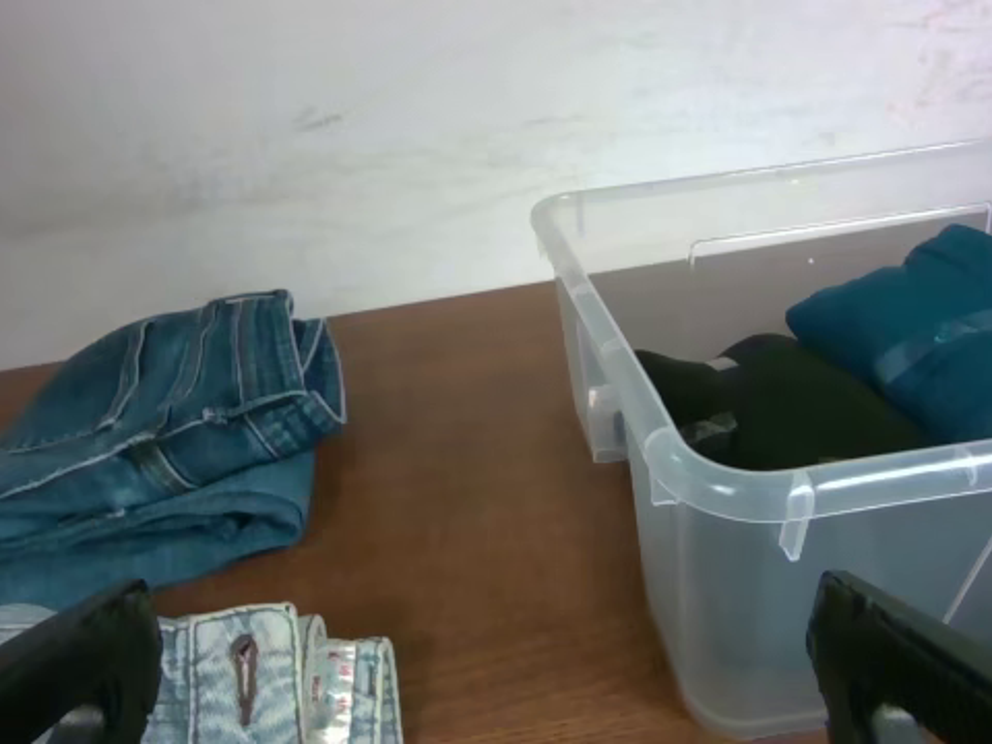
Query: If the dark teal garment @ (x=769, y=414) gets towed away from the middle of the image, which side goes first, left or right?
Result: right
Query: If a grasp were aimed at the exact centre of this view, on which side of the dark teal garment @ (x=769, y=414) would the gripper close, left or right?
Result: left
